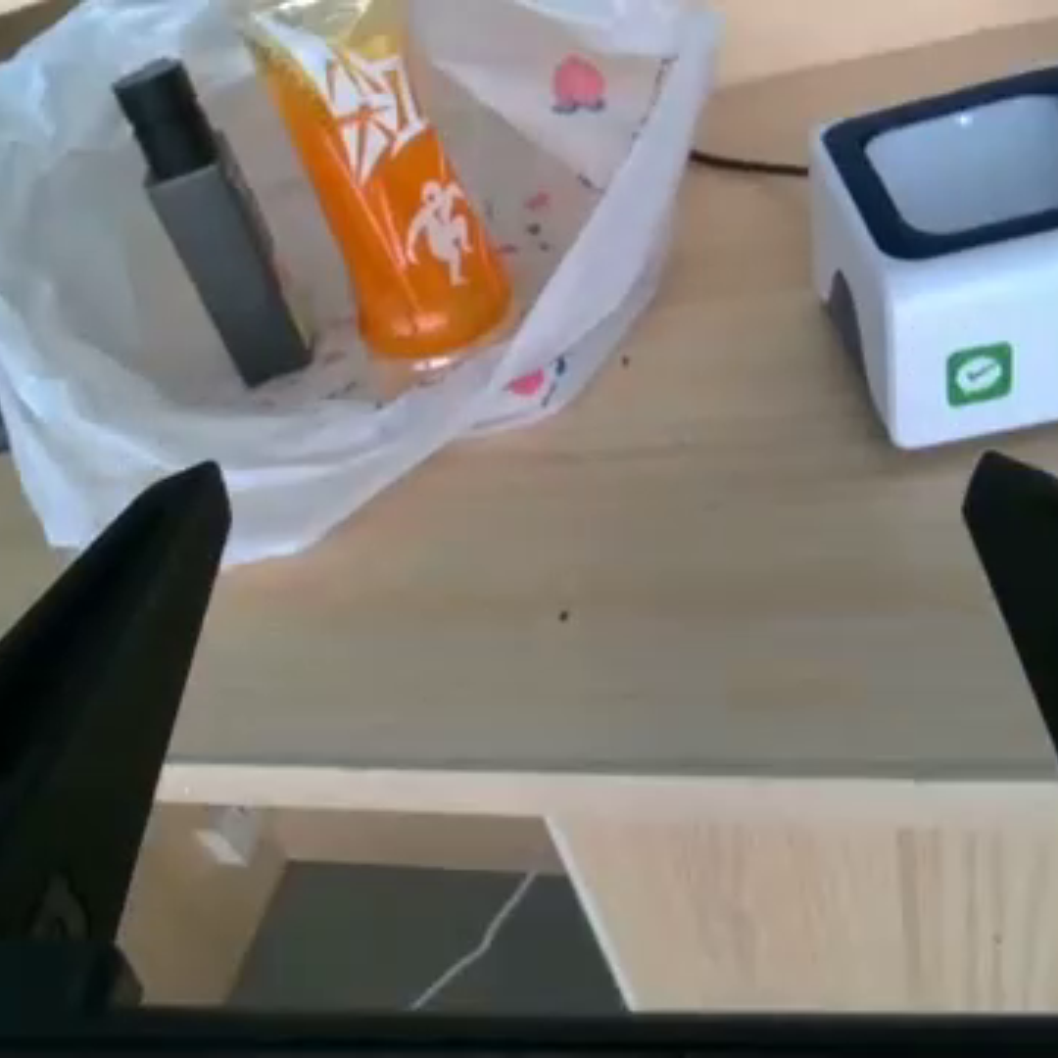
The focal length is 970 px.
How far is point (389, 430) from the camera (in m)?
0.358
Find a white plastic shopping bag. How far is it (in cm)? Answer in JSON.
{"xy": [101, 442], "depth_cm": 35.7}
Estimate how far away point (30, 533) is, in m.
0.427
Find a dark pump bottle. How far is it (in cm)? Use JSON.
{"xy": [201, 239], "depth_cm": 42.4}
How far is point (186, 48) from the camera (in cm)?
44.3
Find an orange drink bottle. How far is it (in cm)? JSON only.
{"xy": [380, 177], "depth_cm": 35.5}
